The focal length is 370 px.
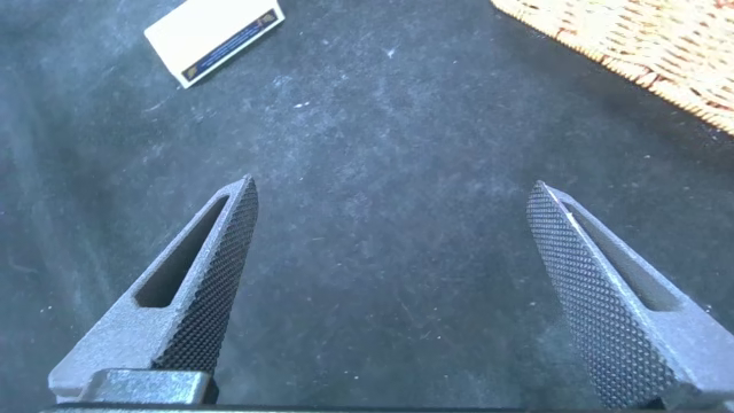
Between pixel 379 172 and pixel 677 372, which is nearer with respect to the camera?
pixel 677 372

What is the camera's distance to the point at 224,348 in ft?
0.685

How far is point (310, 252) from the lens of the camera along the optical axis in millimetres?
220

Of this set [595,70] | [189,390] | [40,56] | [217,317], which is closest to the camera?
[189,390]

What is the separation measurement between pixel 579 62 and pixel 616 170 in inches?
2.99

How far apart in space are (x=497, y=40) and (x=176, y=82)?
245 mm

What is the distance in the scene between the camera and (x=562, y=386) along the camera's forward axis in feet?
0.556

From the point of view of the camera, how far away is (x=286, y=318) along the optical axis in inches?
8.19

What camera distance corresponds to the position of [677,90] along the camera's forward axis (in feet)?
0.663

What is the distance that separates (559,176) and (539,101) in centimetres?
5.1

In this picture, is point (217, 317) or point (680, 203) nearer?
point (217, 317)

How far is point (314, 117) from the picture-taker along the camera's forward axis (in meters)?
0.256

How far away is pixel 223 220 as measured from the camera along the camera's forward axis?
0.107 meters

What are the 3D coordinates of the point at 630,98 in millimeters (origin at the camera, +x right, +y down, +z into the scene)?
(155, -65, 215)

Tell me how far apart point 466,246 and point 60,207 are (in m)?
0.289

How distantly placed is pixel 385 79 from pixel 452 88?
4.6 cm

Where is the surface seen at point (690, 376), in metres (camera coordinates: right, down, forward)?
(0.059, 0.030, 0.067)

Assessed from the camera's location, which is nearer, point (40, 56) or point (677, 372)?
point (677, 372)

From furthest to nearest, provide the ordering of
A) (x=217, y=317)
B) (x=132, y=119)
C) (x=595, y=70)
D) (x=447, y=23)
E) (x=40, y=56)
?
(x=40, y=56), (x=132, y=119), (x=447, y=23), (x=595, y=70), (x=217, y=317)

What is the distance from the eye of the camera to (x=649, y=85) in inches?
8.37

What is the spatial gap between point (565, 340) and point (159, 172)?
0.273 metres

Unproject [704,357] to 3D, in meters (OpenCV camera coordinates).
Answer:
(0.065, 0.028, 0.071)

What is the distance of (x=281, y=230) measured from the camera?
22.9cm
